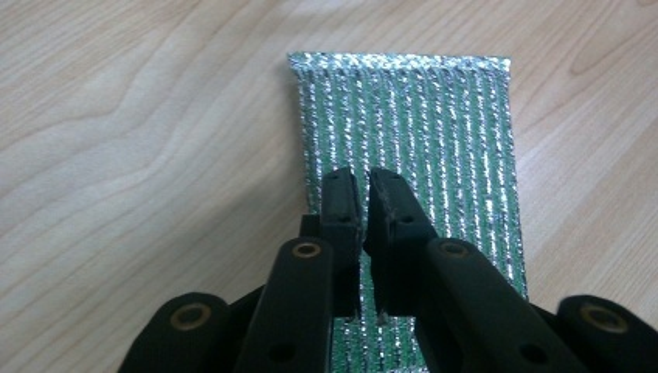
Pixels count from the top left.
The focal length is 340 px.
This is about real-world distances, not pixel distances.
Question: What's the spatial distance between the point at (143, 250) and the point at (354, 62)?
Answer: 10.7 centimetres

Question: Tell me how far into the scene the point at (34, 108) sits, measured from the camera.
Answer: 12.5 centimetres

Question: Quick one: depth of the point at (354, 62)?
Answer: 13.0 centimetres

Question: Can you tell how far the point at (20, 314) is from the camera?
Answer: 11.9 centimetres

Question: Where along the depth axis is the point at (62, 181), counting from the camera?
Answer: 12.4 centimetres

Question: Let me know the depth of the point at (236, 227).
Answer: 13.2 centimetres

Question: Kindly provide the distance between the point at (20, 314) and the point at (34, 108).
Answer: 7.5 centimetres

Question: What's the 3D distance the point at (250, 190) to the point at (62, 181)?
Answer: 6.9 centimetres

